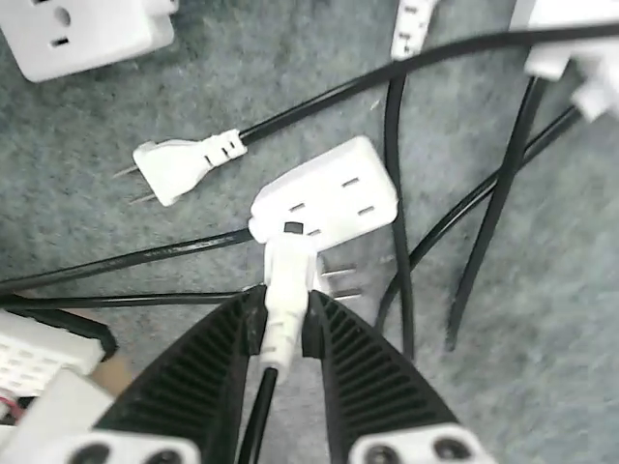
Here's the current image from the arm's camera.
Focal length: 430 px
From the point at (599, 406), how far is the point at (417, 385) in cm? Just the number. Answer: 18.8
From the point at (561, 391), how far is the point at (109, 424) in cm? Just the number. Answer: 21.5
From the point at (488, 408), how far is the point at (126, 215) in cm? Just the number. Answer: 20.4
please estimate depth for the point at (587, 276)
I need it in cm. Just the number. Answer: 18.7
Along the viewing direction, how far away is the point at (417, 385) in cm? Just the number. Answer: 9.2
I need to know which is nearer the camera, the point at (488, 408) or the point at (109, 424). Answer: point at (109, 424)
